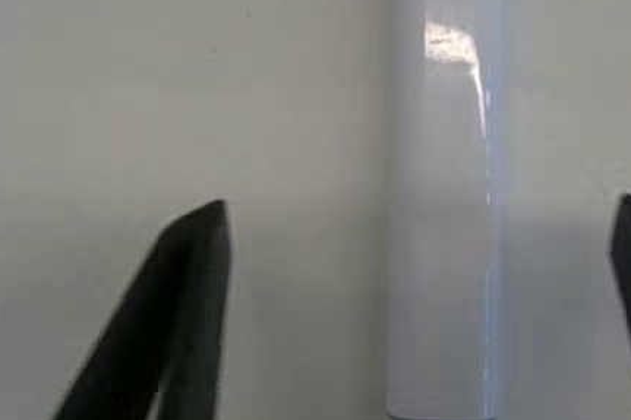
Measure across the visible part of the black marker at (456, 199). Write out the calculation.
Real size ≈ 1.7 cm
Edge pixels: (392, 198), (504, 200)
Size in pixels = sqrt((504 - 392)^2 + (200 - 198)^2) = 112 px
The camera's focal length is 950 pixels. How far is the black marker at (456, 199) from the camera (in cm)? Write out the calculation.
Distance from the camera = focal length * real size / size in pixels = 950 * 1.7 / 112 = 14.4 cm
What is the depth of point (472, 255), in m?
0.140
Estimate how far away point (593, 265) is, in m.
0.148
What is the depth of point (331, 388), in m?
0.151
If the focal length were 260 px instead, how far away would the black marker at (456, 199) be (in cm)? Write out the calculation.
Distance from the camera = focal length * real size / size in pixels = 260 * 1.7 / 112 = 3.9 cm
